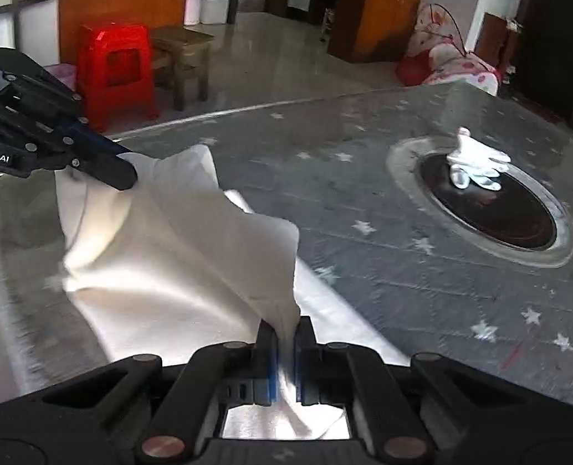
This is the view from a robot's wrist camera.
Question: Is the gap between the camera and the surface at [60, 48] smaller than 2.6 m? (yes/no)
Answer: yes

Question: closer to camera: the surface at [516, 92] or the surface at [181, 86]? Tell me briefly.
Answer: Going with the surface at [181, 86].

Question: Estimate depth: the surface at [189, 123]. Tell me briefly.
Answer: About 0.56 m from the camera.

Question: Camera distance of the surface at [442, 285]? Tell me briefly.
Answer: Estimated at 0.38 m.

